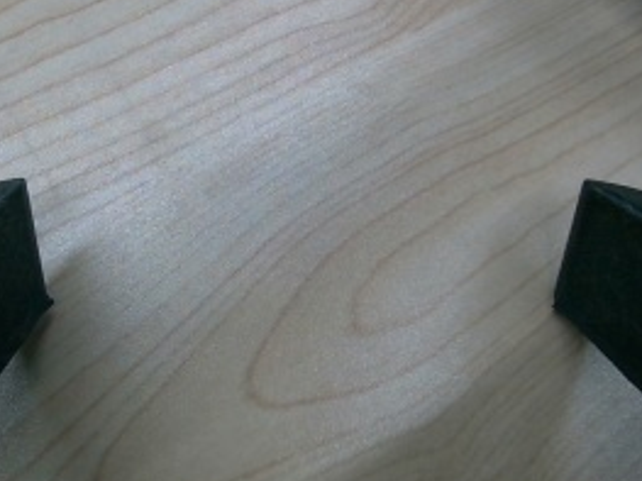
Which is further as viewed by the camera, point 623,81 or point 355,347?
point 623,81

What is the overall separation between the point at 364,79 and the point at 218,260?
0.06 meters

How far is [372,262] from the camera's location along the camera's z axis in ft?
0.37

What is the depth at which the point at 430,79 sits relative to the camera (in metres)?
0.13

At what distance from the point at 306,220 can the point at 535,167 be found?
55 millimetres

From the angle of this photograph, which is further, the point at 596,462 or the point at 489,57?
the point at 489,57

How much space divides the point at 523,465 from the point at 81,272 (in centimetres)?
9.4

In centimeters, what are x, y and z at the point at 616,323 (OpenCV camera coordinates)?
(4.5, 1.3, 8.6)

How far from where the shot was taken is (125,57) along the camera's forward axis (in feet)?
0.40

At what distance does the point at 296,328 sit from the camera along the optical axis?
0.353 feet

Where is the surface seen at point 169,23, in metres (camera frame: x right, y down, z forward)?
(-0.038, -0.054, 0.126)

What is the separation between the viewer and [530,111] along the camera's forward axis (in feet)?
0.43

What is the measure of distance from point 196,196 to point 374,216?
39 millimetres

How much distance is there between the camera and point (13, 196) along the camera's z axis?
0.243 ft

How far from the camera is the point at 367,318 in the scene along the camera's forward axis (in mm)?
110

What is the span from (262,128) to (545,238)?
0.219ft

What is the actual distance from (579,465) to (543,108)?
0.08m

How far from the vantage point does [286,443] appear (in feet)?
0.33

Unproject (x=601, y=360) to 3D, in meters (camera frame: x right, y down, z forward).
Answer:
(0.054, 0.023, 0.109)

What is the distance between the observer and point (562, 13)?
14.0cm
